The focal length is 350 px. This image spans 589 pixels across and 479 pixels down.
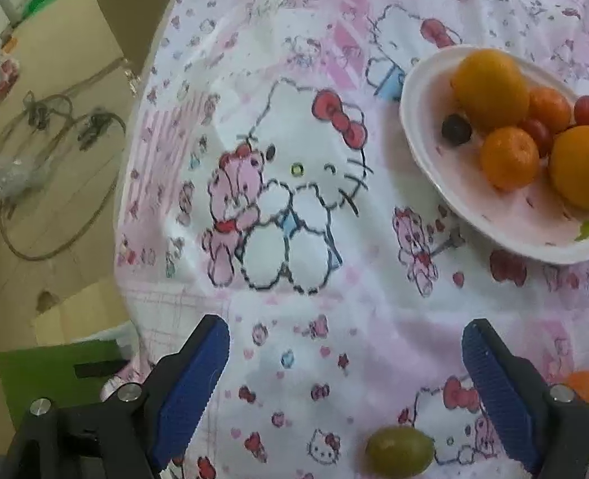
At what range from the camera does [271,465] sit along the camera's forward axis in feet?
0.47

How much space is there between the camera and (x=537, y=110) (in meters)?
0.21

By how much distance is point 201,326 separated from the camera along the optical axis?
0.349 feet

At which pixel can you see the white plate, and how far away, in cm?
(539, 243), 17.9 cm

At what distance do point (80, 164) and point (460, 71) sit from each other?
99.6 centimetres

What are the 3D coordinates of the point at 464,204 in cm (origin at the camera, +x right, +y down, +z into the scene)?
(10.5, -2.2, 19.7)

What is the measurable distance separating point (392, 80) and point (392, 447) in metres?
0.24

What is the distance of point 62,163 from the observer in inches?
34.50

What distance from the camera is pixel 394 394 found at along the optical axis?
0.16 meters

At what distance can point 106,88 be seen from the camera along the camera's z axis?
0.95 m

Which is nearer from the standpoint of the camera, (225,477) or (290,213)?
(225,477)

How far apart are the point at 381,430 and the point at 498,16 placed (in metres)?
0.38

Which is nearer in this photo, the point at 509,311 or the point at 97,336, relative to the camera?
the point at 509,311

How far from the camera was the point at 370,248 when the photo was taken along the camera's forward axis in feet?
0.60

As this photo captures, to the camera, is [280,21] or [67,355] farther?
[67,355]

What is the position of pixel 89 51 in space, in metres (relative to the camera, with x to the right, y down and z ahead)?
(-0.848, -0.720, 1.059)

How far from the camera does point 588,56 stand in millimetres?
246

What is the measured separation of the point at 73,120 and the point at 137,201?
97.7cm

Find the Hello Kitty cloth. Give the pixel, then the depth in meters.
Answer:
(286, 37), 0.233 meters
